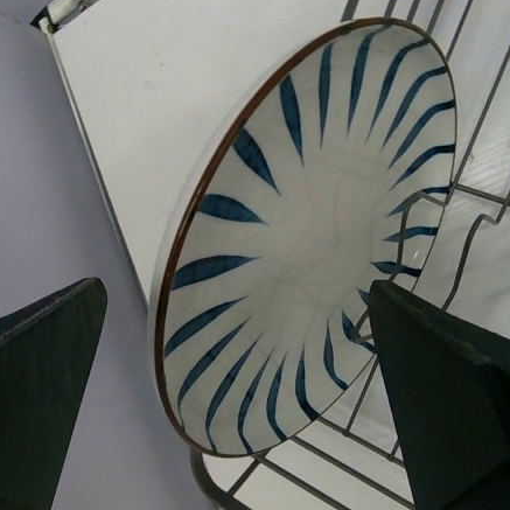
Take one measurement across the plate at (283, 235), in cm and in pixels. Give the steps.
True span ≈ 18.3 cm
Opposite edges: (198, 448), (393, 20)
Apparent span = √((393 − 198)² + (448 − 20)²) = 470 px
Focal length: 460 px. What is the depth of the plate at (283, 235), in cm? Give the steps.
Distance = focal length × true span / apparent span = 460 × 18.3 / 470 = 17.9 cm
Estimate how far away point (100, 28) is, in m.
0.38
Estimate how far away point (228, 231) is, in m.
0.16
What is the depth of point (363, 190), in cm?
21.8
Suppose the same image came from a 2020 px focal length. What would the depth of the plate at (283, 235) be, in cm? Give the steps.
Distance = focal length × true span / apparent span = 2020 × 18.3 / 470 = 78.7 cm
